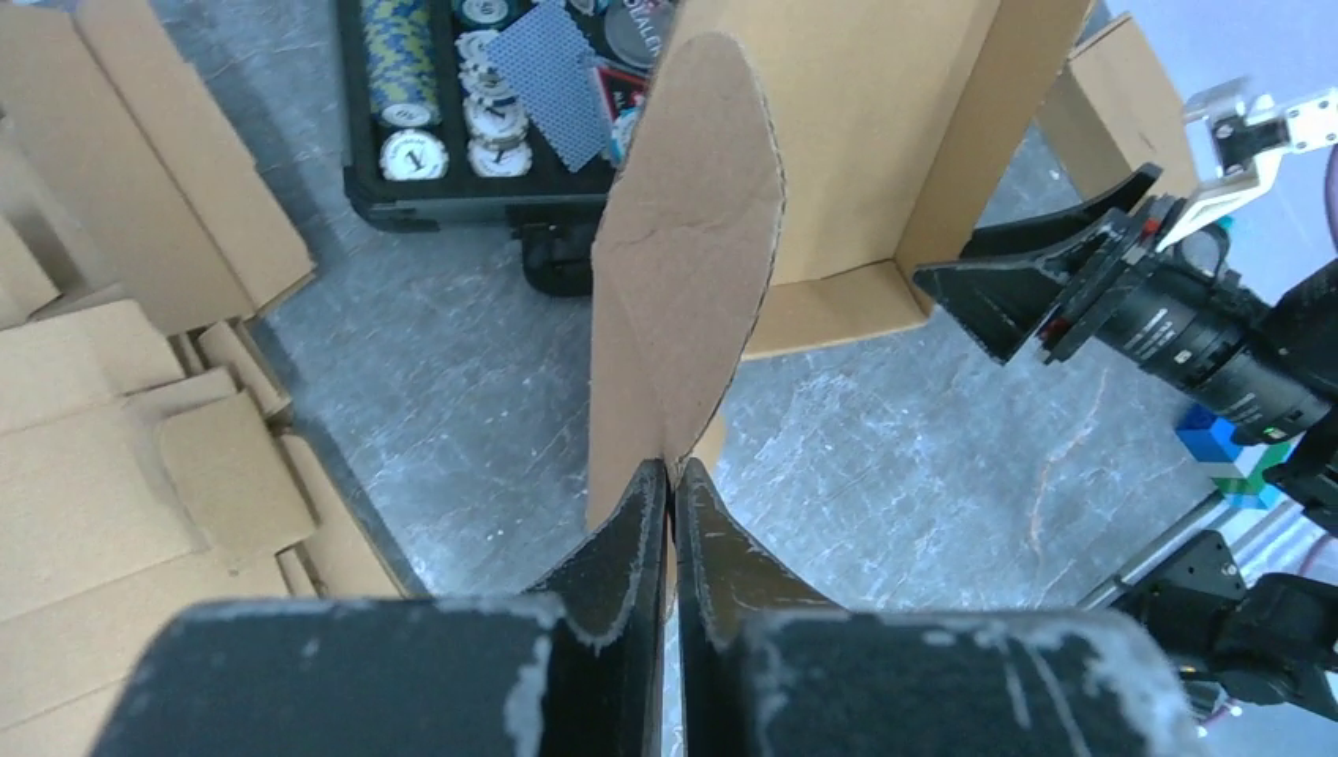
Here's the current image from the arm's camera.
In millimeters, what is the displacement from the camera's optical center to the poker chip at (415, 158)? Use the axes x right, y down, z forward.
[-159, -134, 409]

